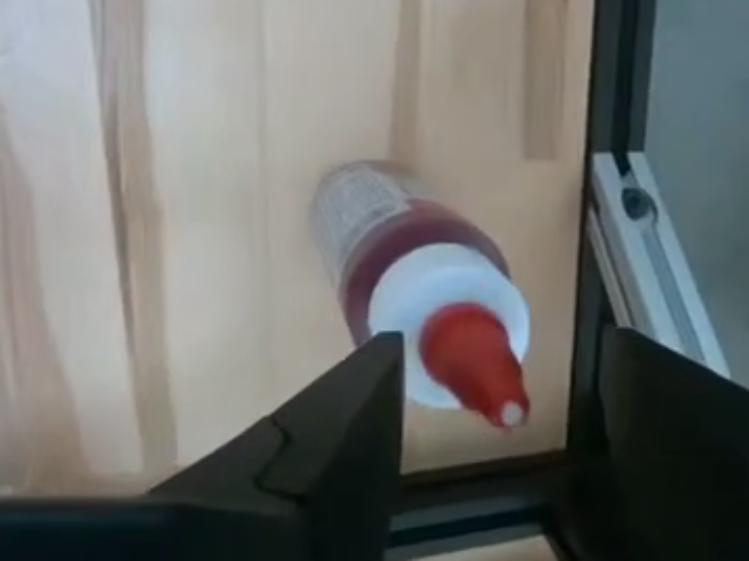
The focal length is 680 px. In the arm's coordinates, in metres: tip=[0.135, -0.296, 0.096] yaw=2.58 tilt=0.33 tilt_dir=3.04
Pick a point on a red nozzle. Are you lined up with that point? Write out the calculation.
Red nozzle: at (480, 361)
Spot straight below the gripper: (505, 353)
Offset right in the image ~ -0.004 m
Offset up in the image ~ -0.001 m
Image right, in the arm's axes = (cos(yaw), sin(yaw)) = (cos(2.58), sin(2.58)) = (-0.846, 0.533)
Image up, in the arm's axes = (-sin(yaw), cos(yaw)) = (-0.533, -0.846)
Move = offset right * image right + offset up * image up = -0.004 * (-0.846, 0.533) + (-0.001) * (-0.533, -0.846) = (0.004, -0.001) m
Goal = tip + move = (0.135, -0.296) + (0.004, -0.001) = (0.139, -0.297) m
Distance to move = sqrt(0.004**2 + (-0.001)**2) = 0.004 m
Lined up (within 0.02 m)? 0.004 < 0.02, so yes
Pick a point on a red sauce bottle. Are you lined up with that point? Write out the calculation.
Red sauce bottle: at (404, 266)
Spot straight below the gripper: (505, 353)
Offset right in the image ~ -0.011 m
Offset up in the image ~ 0.011 m
Image right, in the arm's axes = (cos(yaw), sin(yaw)) = (cos(2.58), sin(2.58)) = (-0.846, 0.533)
Image up, in the arm's axes = (-sin(yaw), cos(yaw)) = (-0.533, -0.846)
Move = offset right * image right + offset up * image up = -0.011 * (-0.846, 0.533) + 0.011 * (-0.533, -0.846) = (0.003, -0.015) m
Goal = tip + move = (0.135, -0.296) + (0.003, -0.015) = (0.138, -0.311) m
Distance to move = sqrt(0.003**2 + (-0.015)**2) = 0.015 m
Lined up (within 0.02 m)? 0.015 < 0.02, so yes
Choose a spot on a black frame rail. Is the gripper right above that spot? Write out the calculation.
Black frame rail: at (620, 68)
Spot straight below the gripper: (505, 353)
Offset right in the image ~ 0.082 m
Offset up in the image ~ 0.052 m
Image right, in the arm's axes = (cos(yaw), sin(yaw)) = (cos(2.58), sin(2.58)) = (-0.846, 0.533)
Image up, in the arm's axes = (-sin(yaw), cos(yaw)) = (-0.533, -0.846)
Move = offset right * image right + offset up * image up = 0.082 * (-0.846, 0.533) + 0.052 * (-0.533, -0.846) = (-0.097, 0.000) m
Goal = tip + move = (0.135, -0.296) + (-0.097, 0.000) = (0.038, -0.296) m
Distance to move = sqrt((-0.097)**2 + 0.000**2) = 0.097 m
Lined up (within 0.02 m)? 0.097 >= 0.02, so no
